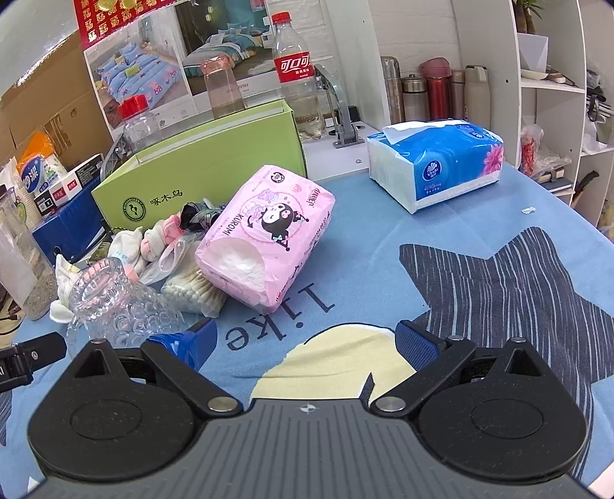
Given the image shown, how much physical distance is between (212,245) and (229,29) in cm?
51.1

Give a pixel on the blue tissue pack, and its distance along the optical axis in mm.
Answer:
[438,161], 237 mm

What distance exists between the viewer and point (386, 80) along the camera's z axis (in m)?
0.52

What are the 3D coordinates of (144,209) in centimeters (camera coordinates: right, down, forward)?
(-20.9, -5.3, 32.1)

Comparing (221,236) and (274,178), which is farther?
(274,178)

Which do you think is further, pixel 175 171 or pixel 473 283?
pixel 175 171

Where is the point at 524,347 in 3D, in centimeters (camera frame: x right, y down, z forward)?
(7.0, 3.1, 6.9)

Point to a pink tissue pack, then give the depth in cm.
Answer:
[269, 234], 20.2 cm

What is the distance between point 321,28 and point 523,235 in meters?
0.56

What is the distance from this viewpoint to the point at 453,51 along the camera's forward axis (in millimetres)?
515

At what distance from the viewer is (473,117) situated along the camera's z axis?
20.93 inches

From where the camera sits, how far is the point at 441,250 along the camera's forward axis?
22.3cm

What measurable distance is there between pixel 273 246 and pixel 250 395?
0.10 metres

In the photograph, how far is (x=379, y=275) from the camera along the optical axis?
0.22 metres

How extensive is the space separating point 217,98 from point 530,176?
2.469 feet

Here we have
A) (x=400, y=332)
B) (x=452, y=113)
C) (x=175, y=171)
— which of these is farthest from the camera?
(x=452, y=113)

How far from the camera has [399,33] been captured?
1.596ft

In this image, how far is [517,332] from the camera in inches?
5.74

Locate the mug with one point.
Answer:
(115, 303)

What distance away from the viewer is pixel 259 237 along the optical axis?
201mm
